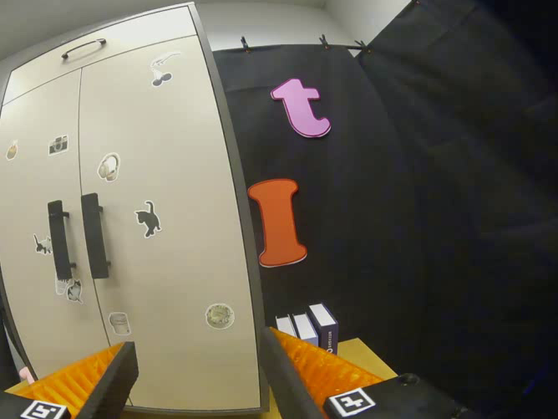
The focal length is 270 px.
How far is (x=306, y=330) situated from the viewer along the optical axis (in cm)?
48.9

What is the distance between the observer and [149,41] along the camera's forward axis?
386 millimetres

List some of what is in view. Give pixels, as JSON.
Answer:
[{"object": "black cloth wall", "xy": [446, 211]}]

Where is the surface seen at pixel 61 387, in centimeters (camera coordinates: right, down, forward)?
(-7.9, 8.4, 5.6)

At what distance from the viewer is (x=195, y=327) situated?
34.9 cm

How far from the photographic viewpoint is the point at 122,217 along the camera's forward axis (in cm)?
34.7

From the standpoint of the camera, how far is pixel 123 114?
36.3 centimetres

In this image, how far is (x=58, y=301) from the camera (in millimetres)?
317

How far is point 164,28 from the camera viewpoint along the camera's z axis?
1.293 feet

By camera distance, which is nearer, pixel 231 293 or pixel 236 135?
pixel 231 293

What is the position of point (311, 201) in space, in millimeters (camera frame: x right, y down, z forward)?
(110, -32, 895)

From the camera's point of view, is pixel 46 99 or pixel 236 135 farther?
pixel 236 135

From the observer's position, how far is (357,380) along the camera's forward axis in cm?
8.5

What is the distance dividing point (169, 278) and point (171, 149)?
0.726 feet

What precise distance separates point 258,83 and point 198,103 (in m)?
0.651

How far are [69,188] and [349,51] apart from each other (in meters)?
1.268

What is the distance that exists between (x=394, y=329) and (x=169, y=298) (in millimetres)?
957

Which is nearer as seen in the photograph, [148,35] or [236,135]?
[148,35]
